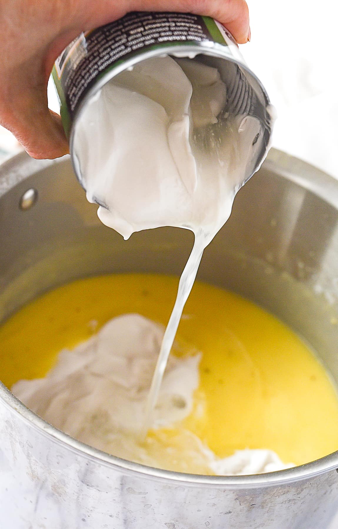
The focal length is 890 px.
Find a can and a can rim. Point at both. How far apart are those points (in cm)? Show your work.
Can: at (153, 43), depth ≈ 32.0 cm
Can rim: at (174, 52), depth ≈ 32.1 cm
Offset across the image ≈ 0.8 cm
Depth offset = 32.1 - 32.0 = 0.1 cm
Total distance = sqrt(offset across the image^2 + depth offset^2) = sqrt(0.8^2 + 0.1^2) = 0.8 cm
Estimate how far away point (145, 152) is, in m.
0.397
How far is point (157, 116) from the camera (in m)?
0.395
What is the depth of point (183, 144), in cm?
38.9
